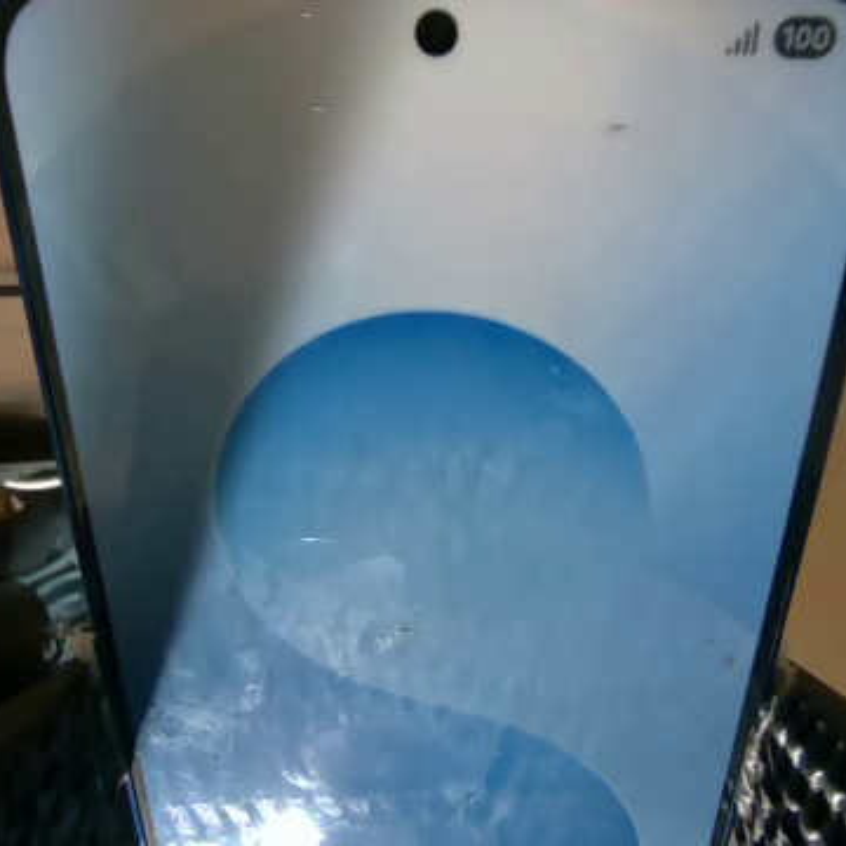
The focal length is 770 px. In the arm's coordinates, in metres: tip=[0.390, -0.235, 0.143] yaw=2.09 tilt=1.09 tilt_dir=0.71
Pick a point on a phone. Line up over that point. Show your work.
Phone: at (433, 471)
Where the gripper would land: (431, 693)
Gap right in the picture ≈ 0.009 m
Gap up in the picture ≈ 0.024 m
Picture right, in the arm's axes = (cos(yaw), sin(yaw)) = (cos(2.09), sin(2.09)) = (-0.496, 0.868)
Picture up, in the arm's axes = (-sin(yaw), cos(yaw)) = (-0.868, -0.496)
Move = gap right · picture right + gap up · picture up = 0.009 · (-0.496, 0.868) + 0.024 · (-0.868, -0.496) = (-0.025, -0.004) m
New position = tip + move = (0.390, -0.235) + (-0.025, -0.004) = (0.365, -0.239) m
Distance to move = √((-0.025)² + (-0.004)²) = 0.025 m
Lined up to begin with (within 0.02 m)? 0.025 ≥ 0.02, so no
